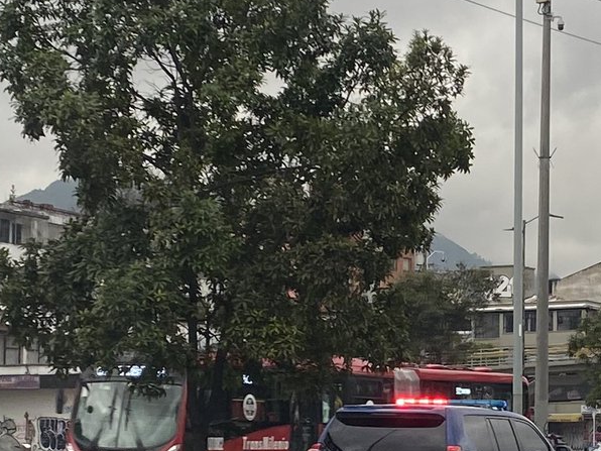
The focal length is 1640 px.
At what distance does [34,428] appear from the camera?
77.7 meters

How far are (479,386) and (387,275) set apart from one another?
21.2 m

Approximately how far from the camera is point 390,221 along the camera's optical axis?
2519 centimetres

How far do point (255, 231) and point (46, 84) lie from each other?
386 centimetres

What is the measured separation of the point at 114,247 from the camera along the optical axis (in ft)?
82.9

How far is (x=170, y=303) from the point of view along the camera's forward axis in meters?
24.3

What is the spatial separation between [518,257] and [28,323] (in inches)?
448

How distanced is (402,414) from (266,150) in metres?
9.93

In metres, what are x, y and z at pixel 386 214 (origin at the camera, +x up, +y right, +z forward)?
(0.17, 1.31, 24.96)

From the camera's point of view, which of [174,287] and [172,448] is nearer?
[174,287]

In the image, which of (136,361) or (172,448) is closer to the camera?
(136,361)

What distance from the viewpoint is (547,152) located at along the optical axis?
35123 mm

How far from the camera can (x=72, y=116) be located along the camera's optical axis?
24.3 metres

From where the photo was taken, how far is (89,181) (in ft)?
82.5

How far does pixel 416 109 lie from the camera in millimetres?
25184

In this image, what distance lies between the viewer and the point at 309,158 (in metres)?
24.9

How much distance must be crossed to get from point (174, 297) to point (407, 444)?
8.13 m

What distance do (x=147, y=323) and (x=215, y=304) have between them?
1.75 meters

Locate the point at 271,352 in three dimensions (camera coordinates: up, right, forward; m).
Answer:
(-1.90, -0.43, 24.43)

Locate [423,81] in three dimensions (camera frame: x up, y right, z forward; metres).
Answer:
(2.22, 1.89, 25.30)

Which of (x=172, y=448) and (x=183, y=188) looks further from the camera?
(x=172, y=448)
